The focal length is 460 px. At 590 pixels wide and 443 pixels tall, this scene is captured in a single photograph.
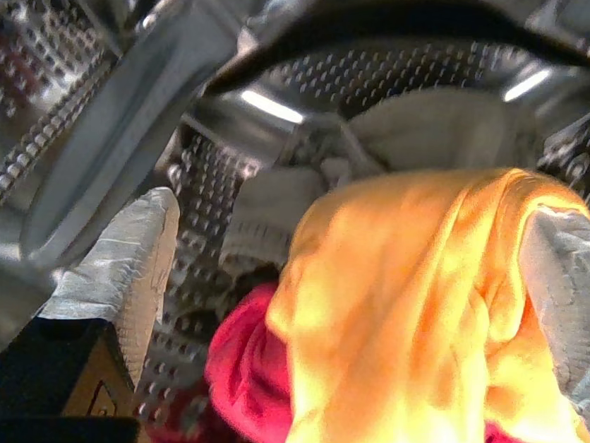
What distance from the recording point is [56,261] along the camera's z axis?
1.032 feet

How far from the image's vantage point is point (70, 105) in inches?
14.31

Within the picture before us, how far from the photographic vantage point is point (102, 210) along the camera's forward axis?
0.35 metres

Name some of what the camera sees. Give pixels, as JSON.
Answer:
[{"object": "drum", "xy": [344, 79]}, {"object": "yellow cloth", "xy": [401, 297]}, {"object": "red cloth", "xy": [247, 360]}]

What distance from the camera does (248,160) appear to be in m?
0.49
